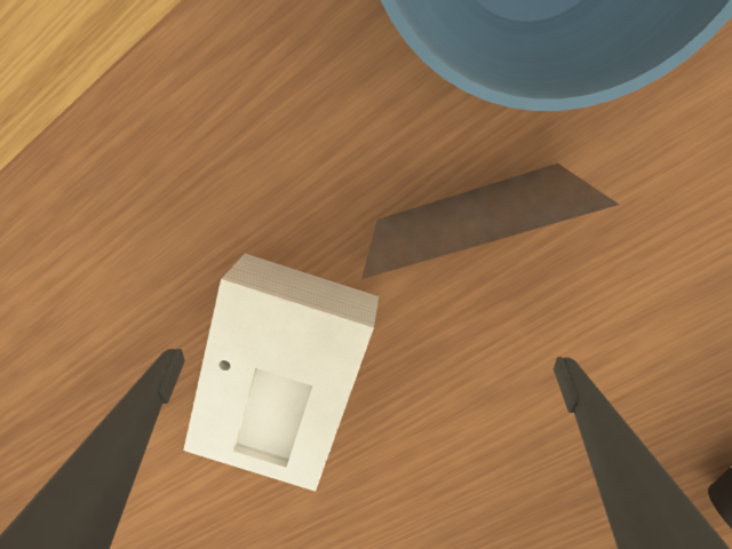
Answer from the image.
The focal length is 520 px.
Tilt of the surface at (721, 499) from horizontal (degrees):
83
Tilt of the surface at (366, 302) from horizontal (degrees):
90
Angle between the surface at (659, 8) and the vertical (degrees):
30
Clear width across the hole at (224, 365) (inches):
0.2
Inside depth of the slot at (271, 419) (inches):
0.2
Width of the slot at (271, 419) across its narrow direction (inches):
1.0
